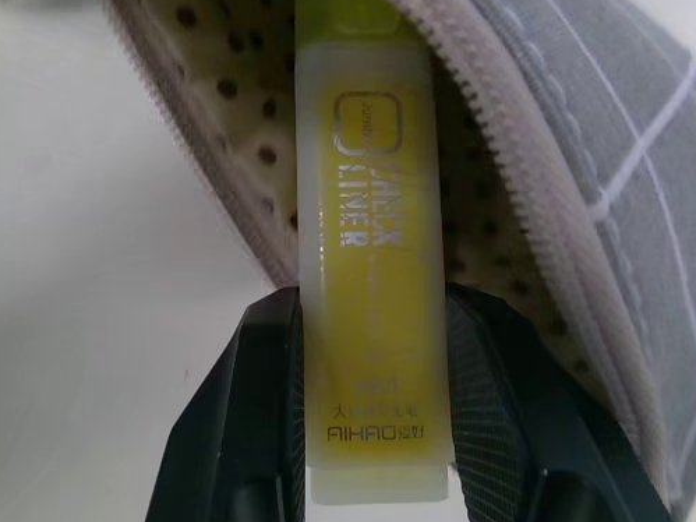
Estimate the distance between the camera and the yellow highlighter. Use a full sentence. From the viewpoint of this photo, the yellow highlighter is 3.5 inches away.
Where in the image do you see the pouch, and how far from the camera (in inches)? [607, 161], 3.0 inches
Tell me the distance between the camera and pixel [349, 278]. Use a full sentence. The distance from the camera to pixel [349, 278] is 3.5 inches.
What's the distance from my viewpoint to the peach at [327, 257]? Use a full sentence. I can't find the peach in this picture.
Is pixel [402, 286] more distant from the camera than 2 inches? Yes
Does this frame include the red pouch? No
